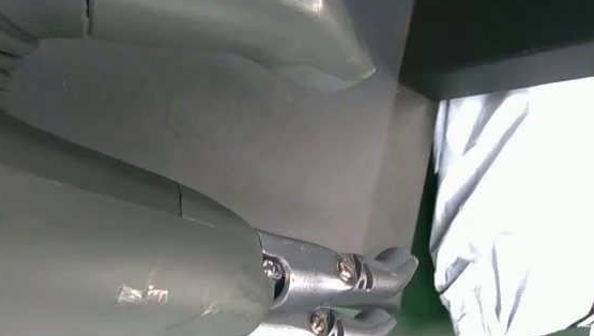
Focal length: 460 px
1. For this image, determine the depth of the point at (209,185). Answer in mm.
around 247 mm
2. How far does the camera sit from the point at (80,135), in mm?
around 215 mm
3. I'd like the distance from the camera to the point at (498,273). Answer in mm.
around 336 mm
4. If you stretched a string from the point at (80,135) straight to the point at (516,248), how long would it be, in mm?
around 300 mm
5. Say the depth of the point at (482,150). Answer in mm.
around 331 mm
